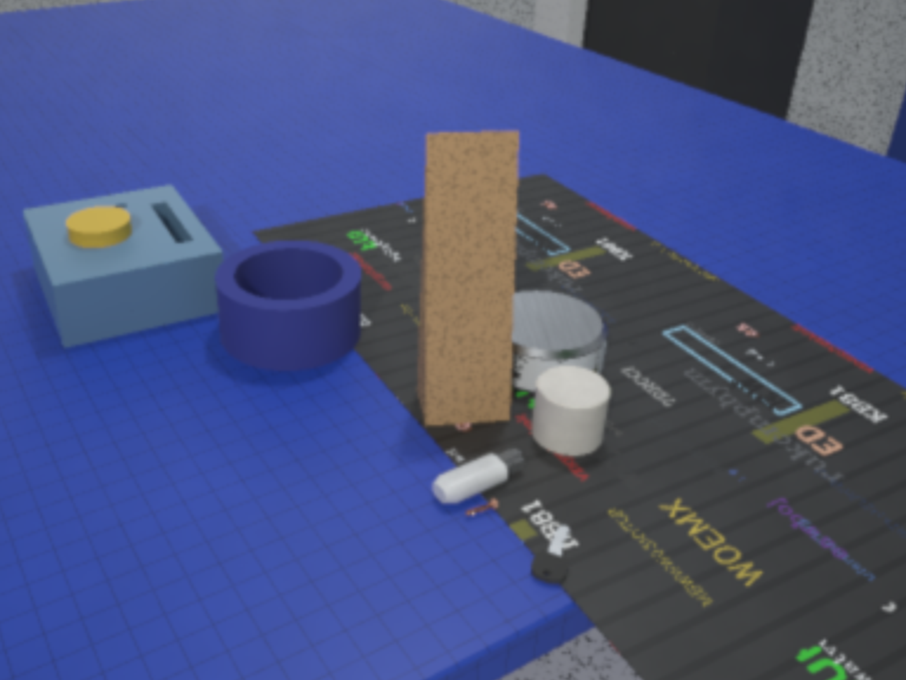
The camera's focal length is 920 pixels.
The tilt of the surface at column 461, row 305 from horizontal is 78 deg.
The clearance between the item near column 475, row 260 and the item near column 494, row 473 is 4 centimeters.
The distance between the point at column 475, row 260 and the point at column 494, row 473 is 12 centimeters.
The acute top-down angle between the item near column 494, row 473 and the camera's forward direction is 52 deg.
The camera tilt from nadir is 57 deg.
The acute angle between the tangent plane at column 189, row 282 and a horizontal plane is 90 deg.
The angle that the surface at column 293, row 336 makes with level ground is 90 deg.
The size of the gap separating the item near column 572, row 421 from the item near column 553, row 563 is 6 centimeters.
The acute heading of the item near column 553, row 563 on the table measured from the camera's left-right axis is 69 deg.
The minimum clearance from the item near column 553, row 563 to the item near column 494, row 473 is 4 centimeters.
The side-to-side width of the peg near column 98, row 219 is 5 centimeters.
